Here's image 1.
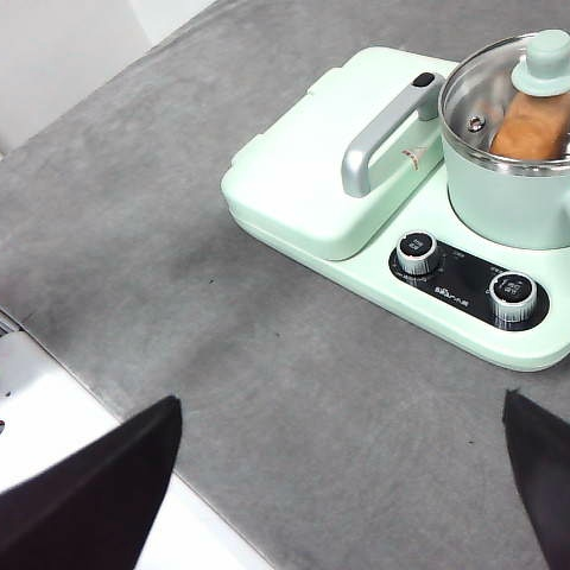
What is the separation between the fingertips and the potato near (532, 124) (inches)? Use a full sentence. Distance from the claw tips to the potato near (532, 124) is estimated at 13.4 in.
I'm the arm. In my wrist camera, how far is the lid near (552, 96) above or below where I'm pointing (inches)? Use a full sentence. In the end effector frame, the vertical misalignment between the approach axis and the lid near (552, 96) is 2.3 in up.
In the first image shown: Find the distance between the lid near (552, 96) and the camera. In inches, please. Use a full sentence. The lid near (552, 96) lies at roughly 14.9 in from the camera.
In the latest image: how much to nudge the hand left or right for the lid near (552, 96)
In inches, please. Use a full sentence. The side-to-side move that centers the gripper on the lid near (552, 96) is 5.8 in right.
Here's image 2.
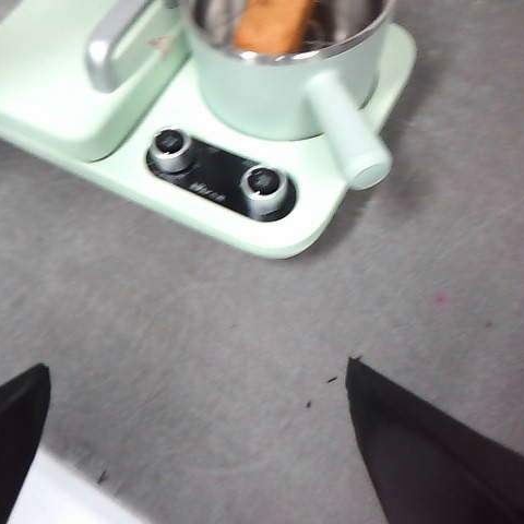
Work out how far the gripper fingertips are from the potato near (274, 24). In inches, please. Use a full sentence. The gap from the gripper tips to the potato near (274, 24) is around 12.2 in.
